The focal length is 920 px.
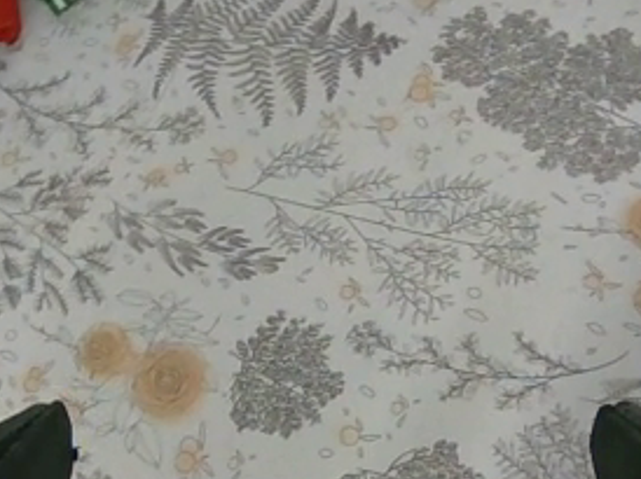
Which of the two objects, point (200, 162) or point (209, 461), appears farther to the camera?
point (200, 162)

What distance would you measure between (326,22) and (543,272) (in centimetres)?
19.5

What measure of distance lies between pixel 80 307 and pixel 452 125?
21.8 cm

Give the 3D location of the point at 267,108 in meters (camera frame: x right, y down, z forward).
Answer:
(-0.029, -0.071, 0.512)

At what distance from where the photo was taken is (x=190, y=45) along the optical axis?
0.543m

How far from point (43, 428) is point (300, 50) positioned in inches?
16.32

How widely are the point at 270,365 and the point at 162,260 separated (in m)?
0.087

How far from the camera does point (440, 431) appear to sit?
1.366 ft

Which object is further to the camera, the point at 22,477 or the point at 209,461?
the point at 209,461

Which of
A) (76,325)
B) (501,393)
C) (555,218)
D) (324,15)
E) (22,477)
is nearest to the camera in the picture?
(22,477)

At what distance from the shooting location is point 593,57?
48.0 centimetres

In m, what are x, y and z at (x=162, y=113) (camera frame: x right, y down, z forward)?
(-0.089, -0.071, 0.528)

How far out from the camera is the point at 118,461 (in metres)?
0.446

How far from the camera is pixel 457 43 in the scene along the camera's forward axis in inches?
19.78

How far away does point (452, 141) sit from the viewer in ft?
1.568

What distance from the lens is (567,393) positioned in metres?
0.411

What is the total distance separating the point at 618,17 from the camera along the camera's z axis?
0.487 m

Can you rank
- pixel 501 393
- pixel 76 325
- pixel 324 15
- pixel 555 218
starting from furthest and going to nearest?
1. pixel 324 15
2. pixel 76 325
3. pixel 555 218
4. pixel 501 393

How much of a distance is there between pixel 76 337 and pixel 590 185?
0.274 meters

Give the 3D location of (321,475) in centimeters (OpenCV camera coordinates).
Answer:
(0.1, 11.0, 42.0)

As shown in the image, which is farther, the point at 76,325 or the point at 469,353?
the point at 76,325

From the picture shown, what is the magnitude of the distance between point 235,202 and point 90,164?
9.3 cm

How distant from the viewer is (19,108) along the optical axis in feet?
1.813
